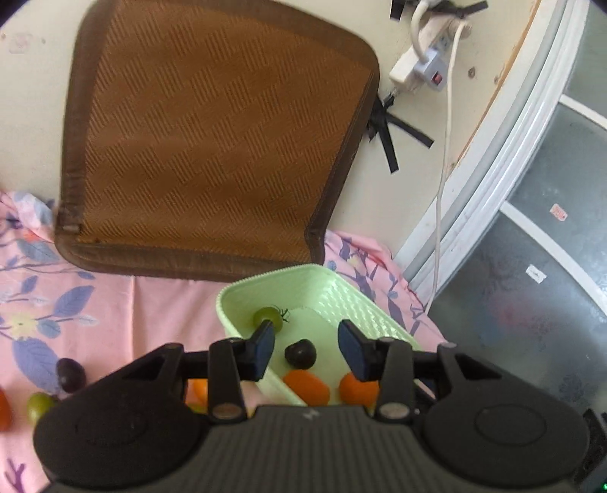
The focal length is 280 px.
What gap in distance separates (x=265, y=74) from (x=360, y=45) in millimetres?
131

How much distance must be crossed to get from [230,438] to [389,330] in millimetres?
279

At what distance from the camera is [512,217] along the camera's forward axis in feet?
1.411

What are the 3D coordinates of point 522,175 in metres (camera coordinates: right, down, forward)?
(0.405, -0.164, 0.412)

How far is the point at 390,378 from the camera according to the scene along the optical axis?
0.075m

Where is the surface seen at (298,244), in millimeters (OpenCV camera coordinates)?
(-18, -25, 423)

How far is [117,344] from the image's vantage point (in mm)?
183

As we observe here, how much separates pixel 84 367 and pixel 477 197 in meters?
0.645

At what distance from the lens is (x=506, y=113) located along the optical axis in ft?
1.361

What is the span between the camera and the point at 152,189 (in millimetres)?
295

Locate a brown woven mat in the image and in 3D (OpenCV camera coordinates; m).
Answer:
(213,144), at (-0.113, -0.135, 0.294)

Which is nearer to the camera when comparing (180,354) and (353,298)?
(180,354)

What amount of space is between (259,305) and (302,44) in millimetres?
295

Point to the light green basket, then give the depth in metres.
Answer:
(266, 280), 0.270 metres

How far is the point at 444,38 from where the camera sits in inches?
10.71

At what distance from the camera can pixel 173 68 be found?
0.722 ft

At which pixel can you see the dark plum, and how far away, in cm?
[301,353], 24.4 cm

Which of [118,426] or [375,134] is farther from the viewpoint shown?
[375,134]

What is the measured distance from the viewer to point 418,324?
40.6 centimetres

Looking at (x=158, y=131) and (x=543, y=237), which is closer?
(x=158, y=131)

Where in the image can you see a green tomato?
[268, 317]
